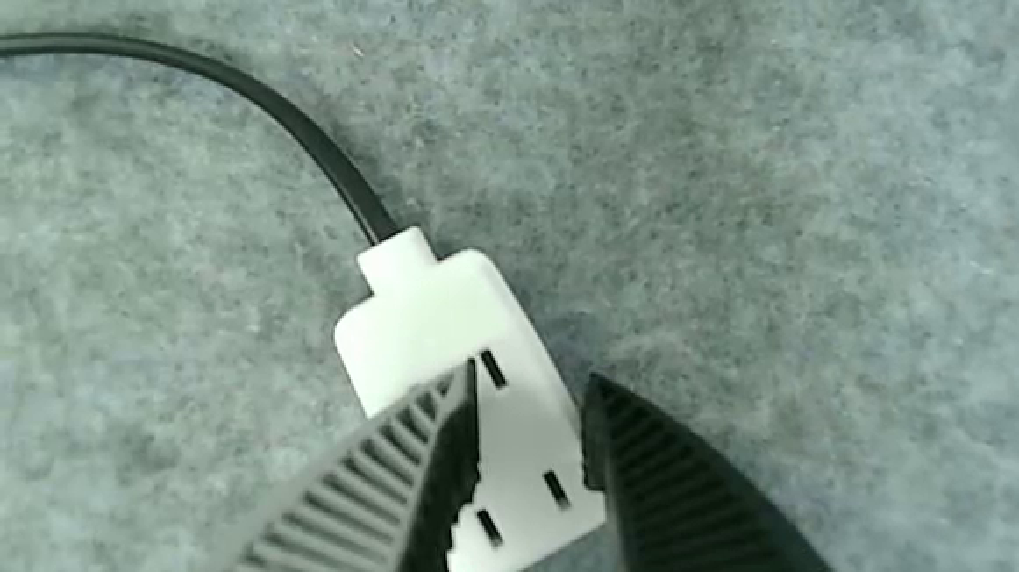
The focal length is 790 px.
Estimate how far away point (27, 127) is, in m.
0.128
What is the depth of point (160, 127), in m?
0.131
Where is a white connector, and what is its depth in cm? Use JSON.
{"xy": [434, 314], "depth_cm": 12.9}
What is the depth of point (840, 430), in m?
0.153
